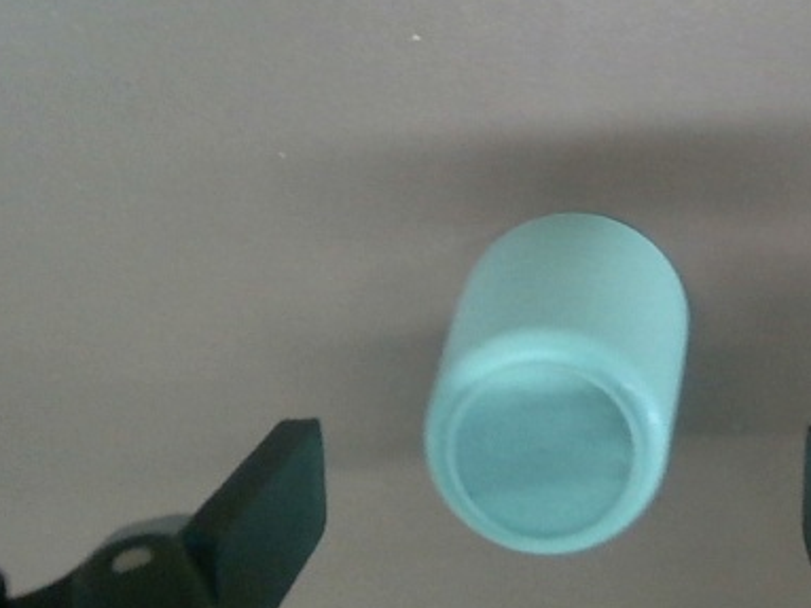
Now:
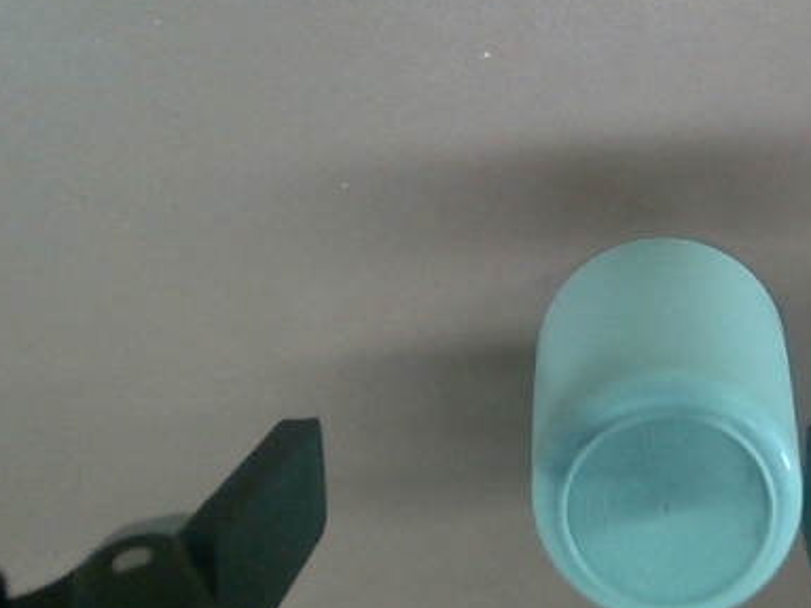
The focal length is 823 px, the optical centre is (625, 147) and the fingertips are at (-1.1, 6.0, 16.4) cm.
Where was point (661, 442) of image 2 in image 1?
[539, 393]
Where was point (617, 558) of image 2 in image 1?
[499, 496]
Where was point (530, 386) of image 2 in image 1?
[443, 346]
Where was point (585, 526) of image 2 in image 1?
[471, 467]
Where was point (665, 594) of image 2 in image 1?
[543, 527]
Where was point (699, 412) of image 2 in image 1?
[576, 368]
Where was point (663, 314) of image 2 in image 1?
[560, 282]
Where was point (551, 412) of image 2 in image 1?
[449, 367]
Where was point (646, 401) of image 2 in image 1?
[527, 357]
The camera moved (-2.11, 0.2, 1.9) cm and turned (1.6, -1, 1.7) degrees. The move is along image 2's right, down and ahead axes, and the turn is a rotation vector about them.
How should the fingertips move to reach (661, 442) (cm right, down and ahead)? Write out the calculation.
In image 1: (539, 393)
Lens distortion: small
Corrected for the turn = (539, 393) rotated by (-1.6, 1, -1.7) degrees = (561, 420)
Parallax in x = 561 − 661 = -100 px
Pixels from centre = 561 − 625 = -64 px
Depth = (focal length × move right − pixels from centre × move ahead) ÷ parallax = (823 × (-2.11) − (-64) × 1.9) ÷ (-100) = (-1736.53 − (-121.6)) ÷ (-100) = -1614.93 ÷ (-100) = 16.1 cm
Right of the camera = (x − centre x) × depth ÷ focal length = (661 − 625) × 16.1 ÷ 823 = 0.7 cm
Down from the camera = (y − centre y) × depth ÷ focal length = (442 − 147) × 16.1 ÷ 823 = 5.8 cm
Offset = (right, down, depth) − fingertips = (0.7, 5.8, 16.1) − (-1.1, 6.0, 16.4) = (1.8, -0.2, -0.3) cm
Between the fingers? yes
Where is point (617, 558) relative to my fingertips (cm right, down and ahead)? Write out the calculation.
In image 1: (499, 496)
Lens distortion: small
Corrected for the turn = (499, 496) rotated by (-1.6, 1, -1.7) degrees = (523, 526)
Parallax in x = 523 − 617 = -94 px
Pixels from centre = 523 − 625 = -102 px
Depth = (focal length × move right − pixels from centre × move ahead) ÷ parallax = (823 × (-2.11) − (-102) × 1.9) ÷ (-94) = (-1736.53 − (-193.8)) ÷ (-94) = -1542.73 ÷ (-94) = 16.4 cm
Right of the camera = (x − centre x) × depth ÷ focal length = (617 − 625) × 16.4 ÷ 823 = -0.2 cm
Down from the camera = (y − centre y) × depth ÷ focal length = (558 − 147) × 16.4 ÷ 823 = 8.2 cm
Offset = (right, down, depth) − fingertips = (-0.2, 8.2, 16.4) − (-1.1, 6.0, 16.4) = (0.9, 2.2, 0.0) cm
Between the fingers? no
